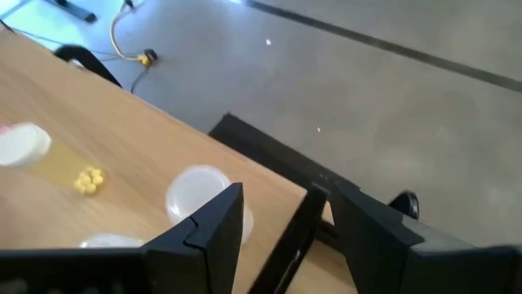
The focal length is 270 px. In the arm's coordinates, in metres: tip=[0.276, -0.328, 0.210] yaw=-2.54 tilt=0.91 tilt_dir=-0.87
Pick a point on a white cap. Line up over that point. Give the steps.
White cap: pixel (26, 140)
Where the gripper would land: (294, 216)
Error right in the picture ≈ -0.144 m
Error up in the picture ≈ 0.036 m
Picture right, in the arm's axes = (cos(yaw), sin(yaw)) = (cos(-2.54), sin(-2.54)) = (-0.824, -0.566)
Picture up, in the arm's axes = (-sin(yaw), cos(yaw)) = (0.566, -0.824)
Move = error right · picture right + error up · picture up = -0.144 · (-0.824, -0.566) + 0.036 · (0.566, -0.824) = (0.139, 0.052) m
Goal = tip + move = (0.276, -0.328) + (0.139, 0.052) = (0.415, -0.276) m
Length of the move = √(0.139² + 0.052²) = 0.148 m
Lined up before the move (within 0.02 m)? 0.148 ≥ 0.02, so no
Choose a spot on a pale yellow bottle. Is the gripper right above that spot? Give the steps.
Pale yellow bottle: pixel (35, 153)
Where the gripper would land: (294, 216)
Error right in the picture ≈ -0.137 m
Error up in the picture ≈ 0.028 m
Picture right, in the arm's axes = (cos(yaw), sin(yaw)) = (cos(-2.54), sin(-2.54)) = (-0.824, -0.566)
Picture up, in the arm's axes = (-sin(yaw), cos(yaw)) = (0.566, -0.824)
Move = error right · picture right + error up · picture up = -0.137 · (-0.824, -0.566) + 0.028 · (0.566, -0.824) = (0.129, 0.054) m
Goal = tip + move = (0.276, -0.328) + (0.129, 0.054) = (0.405, -0.274) m
Length of the move = √(0.129² + 0.054²) = 0.140 m
Lined up (within 0.02 m)? 0.140 ≥ 0.02, so no
